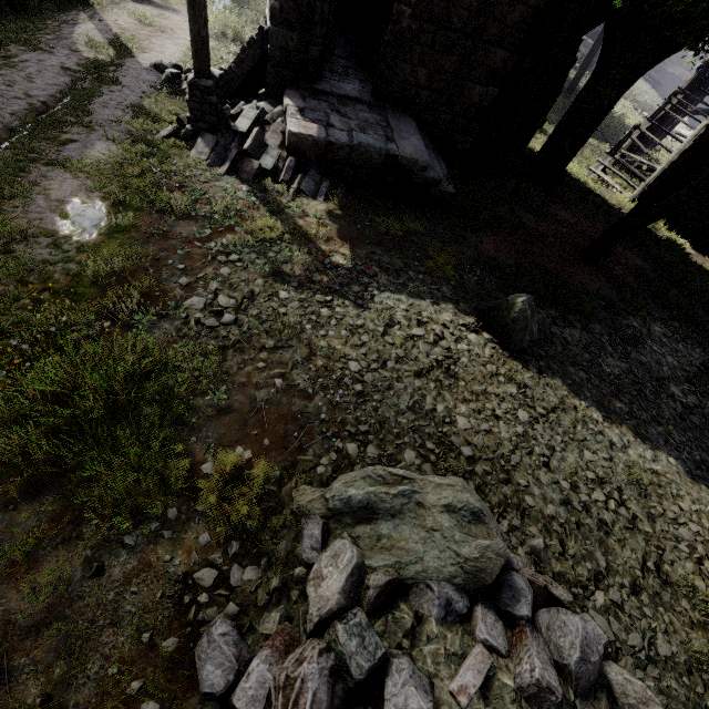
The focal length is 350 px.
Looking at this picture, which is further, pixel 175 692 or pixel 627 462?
pixel 627 462

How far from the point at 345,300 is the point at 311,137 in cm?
424

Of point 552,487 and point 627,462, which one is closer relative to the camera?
point 552,487

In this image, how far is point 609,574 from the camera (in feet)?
15.1

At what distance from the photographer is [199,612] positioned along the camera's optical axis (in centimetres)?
320

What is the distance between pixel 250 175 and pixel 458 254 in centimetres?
501

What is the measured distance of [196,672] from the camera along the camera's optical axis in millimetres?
2957

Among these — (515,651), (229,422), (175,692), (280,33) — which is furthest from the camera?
(280,33)

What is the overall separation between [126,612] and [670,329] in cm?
1213

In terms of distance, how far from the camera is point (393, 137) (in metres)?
8.82

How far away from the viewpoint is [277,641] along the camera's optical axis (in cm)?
298

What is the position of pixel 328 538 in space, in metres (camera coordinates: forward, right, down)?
(3.75, -0.28, 1.95)

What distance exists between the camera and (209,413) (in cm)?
436

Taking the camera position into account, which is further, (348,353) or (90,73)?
(90,73)

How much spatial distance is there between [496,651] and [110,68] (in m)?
13.7

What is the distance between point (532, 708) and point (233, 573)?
287 cm

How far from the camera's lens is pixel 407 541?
140 inches

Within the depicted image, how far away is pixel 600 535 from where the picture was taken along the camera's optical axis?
491 centimetres

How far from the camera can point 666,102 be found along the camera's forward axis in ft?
49.6

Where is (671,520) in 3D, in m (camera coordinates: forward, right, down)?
(5.49, 4.92, 2.57)

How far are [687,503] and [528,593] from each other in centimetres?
432

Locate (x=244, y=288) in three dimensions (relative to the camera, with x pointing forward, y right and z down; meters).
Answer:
(5.80, -1.80, -1.08)

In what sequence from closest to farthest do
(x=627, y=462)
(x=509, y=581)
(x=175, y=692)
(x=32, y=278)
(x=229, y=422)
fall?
1. (x=175, y=692)
2. (x=509, y=581)
3. (x=229, y=422)
4. (x=32, y=278)
5. (x=627, y=462)
